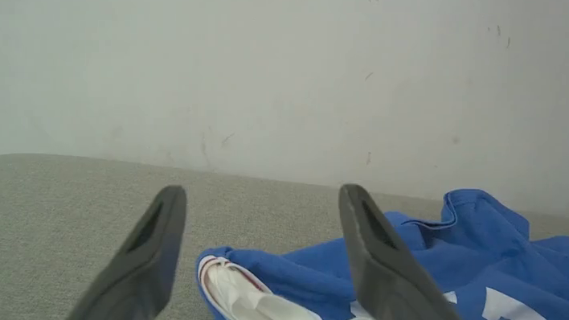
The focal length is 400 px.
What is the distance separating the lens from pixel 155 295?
0.272 feet

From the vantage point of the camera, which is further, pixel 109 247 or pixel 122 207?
pixel 122 207

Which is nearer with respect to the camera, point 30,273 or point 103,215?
point 30,273

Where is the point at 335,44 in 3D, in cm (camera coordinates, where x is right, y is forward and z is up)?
(7.2, 55.8, 16.3)

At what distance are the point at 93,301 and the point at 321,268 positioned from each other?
0.833 ft

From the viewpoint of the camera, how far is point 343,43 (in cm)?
55.7

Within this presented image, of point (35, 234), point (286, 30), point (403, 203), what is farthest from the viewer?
point (286, 30)

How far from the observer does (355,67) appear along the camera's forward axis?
0.572 metres

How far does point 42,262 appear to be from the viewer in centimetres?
31.5

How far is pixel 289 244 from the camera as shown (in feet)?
1.204

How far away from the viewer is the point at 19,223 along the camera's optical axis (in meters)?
0.359

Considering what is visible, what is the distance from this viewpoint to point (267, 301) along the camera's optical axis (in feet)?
0.757

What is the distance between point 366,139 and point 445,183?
0.148 metres

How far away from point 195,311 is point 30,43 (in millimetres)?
514

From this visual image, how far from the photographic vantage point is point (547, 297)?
31.2cm

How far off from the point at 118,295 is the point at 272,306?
171 millimetres

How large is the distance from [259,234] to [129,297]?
0.999 ft

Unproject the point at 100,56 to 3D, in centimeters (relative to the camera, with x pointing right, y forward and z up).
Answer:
(-27.3, 58.2, 15.4)

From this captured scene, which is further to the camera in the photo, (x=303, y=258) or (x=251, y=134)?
(x=251, y=134)

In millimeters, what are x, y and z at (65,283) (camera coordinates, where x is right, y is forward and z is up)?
(-163, 297, -92)

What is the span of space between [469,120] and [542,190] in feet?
0.584

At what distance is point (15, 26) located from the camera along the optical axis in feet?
1.860

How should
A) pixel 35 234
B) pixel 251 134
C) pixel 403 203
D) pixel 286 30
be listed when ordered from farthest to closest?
pixel 251 134 > pixel 286 30 > pixel 403 203 > pixel 35 234
